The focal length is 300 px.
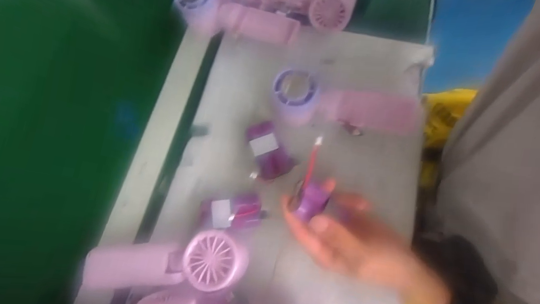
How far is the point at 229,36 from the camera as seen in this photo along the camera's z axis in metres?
0.392

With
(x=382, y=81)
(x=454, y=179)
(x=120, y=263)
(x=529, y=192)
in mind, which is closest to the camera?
(x=529, y=192)

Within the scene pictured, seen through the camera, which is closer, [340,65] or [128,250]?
[128,250]

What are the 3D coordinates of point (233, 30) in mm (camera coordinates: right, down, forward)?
(-48, -161, 393)

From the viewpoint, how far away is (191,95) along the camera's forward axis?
388mm

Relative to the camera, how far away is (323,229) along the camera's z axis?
0.255m

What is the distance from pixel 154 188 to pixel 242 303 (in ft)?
0.559

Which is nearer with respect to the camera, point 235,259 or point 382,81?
point 235,259

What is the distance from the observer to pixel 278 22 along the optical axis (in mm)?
405

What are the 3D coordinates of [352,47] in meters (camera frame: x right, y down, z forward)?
(0.110, -0.140, 0.395)

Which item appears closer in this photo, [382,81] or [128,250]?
[128,250]

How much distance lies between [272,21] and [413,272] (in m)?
0.341

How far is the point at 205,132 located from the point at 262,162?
88 mm

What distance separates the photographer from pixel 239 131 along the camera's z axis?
37.0 centimetres

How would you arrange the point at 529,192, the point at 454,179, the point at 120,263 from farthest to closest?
the point at 454,179
the point at 120,263
the point at 529,192

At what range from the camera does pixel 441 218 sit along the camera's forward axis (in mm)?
366

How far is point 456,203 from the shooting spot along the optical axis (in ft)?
1.105

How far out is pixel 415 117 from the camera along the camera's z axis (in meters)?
0.354

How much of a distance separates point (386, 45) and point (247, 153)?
234mm

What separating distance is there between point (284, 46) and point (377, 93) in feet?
0.447

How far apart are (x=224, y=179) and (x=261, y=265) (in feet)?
0.344

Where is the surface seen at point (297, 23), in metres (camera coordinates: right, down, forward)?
(0.038, -0.175, 0.405)

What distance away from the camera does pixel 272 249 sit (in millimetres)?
335
